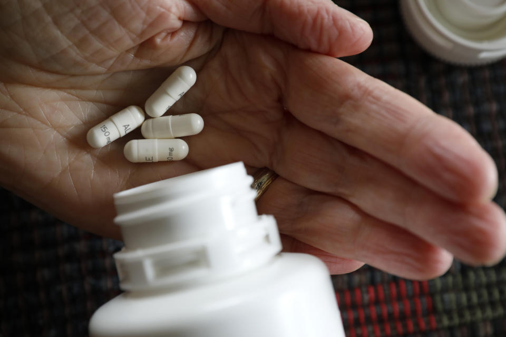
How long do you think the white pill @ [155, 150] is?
approximately 2 centimetres
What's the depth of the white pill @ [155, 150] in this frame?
approximately 20 centimetres
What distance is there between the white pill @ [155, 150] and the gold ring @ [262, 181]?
approximately 3 centimetres
